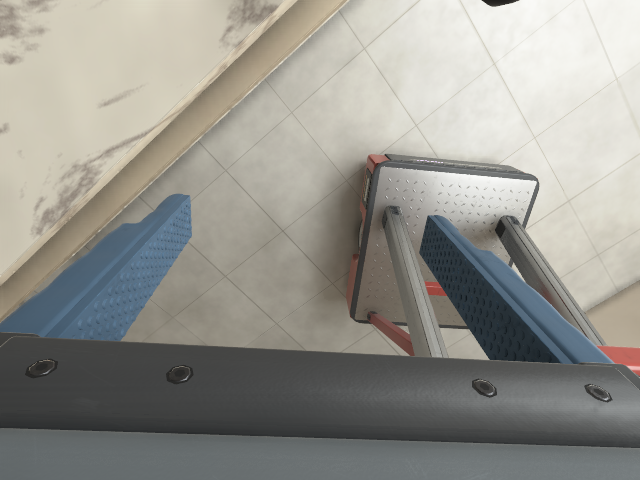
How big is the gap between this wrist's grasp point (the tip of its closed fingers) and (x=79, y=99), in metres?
0.304

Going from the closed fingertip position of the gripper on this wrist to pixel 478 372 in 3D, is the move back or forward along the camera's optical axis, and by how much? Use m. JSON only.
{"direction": "back", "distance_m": 0.130}

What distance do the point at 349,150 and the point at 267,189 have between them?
319 mm

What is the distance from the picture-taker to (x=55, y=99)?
0.362 meters

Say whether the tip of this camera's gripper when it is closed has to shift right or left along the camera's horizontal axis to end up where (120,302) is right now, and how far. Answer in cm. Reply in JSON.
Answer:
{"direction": "left", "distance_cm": 5.9}

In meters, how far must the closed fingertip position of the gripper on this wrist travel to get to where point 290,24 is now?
0.293

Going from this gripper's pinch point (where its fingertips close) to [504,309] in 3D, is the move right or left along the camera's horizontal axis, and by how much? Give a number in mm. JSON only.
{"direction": "right", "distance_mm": 69}

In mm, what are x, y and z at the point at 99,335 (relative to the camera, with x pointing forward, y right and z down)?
(110, -65, 28)

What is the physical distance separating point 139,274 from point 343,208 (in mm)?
1258

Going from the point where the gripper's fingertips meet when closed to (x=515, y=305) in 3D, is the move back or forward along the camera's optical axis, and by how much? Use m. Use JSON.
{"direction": "back", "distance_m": 0.081}

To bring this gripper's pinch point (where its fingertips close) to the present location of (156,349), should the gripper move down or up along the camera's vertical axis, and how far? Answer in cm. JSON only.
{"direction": "down", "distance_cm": 3.0}

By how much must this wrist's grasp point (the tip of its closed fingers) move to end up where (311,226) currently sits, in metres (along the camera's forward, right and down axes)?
(1.193, -0.026, -0.042)

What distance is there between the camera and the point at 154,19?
339 millimetres

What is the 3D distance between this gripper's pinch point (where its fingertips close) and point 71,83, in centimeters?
31.0

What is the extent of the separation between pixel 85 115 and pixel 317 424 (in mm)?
414

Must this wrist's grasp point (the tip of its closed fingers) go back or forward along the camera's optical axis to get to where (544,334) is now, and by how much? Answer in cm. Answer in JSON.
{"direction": "back", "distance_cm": 9.5}

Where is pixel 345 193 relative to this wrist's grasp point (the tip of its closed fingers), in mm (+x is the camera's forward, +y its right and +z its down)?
(1147, 98, -160)

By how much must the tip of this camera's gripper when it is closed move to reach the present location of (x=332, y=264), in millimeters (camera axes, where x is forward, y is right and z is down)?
(1264, 55, 104)

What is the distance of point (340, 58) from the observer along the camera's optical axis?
1173 millimetres

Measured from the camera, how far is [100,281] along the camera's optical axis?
114 millimetres
